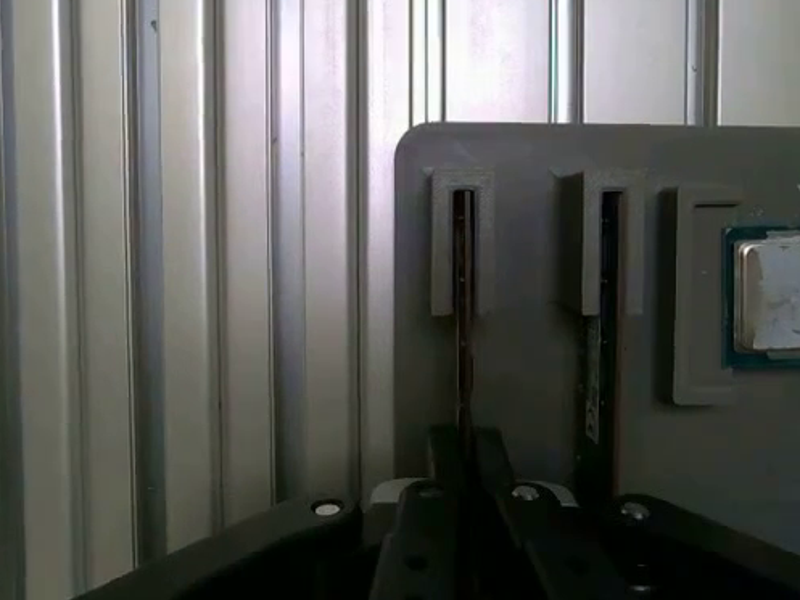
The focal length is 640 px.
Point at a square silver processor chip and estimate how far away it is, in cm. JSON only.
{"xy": [792, 275], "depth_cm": 16.2}
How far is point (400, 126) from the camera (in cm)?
17.7
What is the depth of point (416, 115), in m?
0.177
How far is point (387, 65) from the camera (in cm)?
17.6
